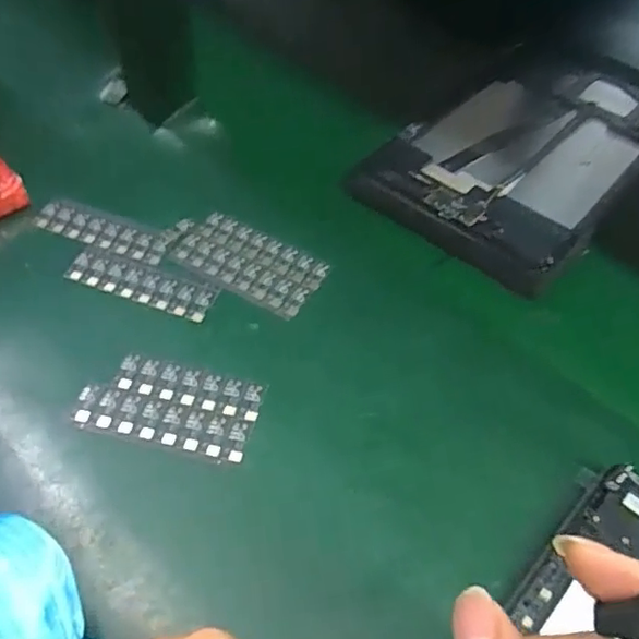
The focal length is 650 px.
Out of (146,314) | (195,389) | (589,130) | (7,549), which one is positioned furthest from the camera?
(589,130)

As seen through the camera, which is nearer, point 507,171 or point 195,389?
point 195,389

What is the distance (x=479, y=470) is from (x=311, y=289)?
5.79 inches

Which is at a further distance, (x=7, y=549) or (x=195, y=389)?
(x=195, y=389)

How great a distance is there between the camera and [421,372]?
37.5cm

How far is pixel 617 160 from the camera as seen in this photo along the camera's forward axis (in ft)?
1.551

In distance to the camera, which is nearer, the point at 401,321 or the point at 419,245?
the point at 401,321

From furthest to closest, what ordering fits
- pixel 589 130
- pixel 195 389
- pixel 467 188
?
pixel 589 130, pixel 467 188, pixel 195 389

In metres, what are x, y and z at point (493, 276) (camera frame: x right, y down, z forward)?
(0.113, -0.028, 0.421)

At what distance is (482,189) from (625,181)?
11.5cm

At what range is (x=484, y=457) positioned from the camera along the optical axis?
0.350m

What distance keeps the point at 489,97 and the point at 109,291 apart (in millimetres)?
326

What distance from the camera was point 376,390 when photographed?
36.2 centimetres

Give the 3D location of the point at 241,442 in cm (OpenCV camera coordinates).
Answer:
(-4.0, 6.4, 33.4)

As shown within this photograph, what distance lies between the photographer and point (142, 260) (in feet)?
1.342

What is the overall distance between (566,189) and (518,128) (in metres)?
0.067

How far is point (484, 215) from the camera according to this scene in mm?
424

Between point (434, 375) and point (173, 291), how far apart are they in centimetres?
16.5

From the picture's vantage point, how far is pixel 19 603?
22.7cm

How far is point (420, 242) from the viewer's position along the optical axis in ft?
1.458

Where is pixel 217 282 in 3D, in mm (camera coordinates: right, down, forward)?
(-63, -23, 400)

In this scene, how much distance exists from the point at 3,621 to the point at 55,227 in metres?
0.271

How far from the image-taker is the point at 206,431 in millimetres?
336
